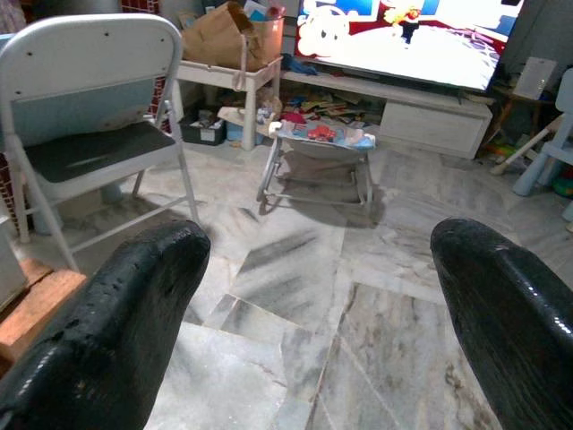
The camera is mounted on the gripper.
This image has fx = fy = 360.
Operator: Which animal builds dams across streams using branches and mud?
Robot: The beaver
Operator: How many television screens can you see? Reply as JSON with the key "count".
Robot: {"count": 1}
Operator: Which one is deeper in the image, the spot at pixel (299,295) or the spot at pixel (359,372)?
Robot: The spot at pixel (299,295).
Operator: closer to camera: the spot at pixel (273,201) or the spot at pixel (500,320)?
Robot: Closer: the spot at pixel (500,320)
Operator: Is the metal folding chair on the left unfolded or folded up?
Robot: The metal folding chair on the left is unfolded.
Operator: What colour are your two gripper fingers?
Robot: My two gripper fingers are black.
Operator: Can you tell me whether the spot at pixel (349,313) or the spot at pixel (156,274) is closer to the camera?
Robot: Should be the spot at pixel (156,274).
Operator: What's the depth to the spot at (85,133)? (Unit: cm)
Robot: That's 101.6 cm.
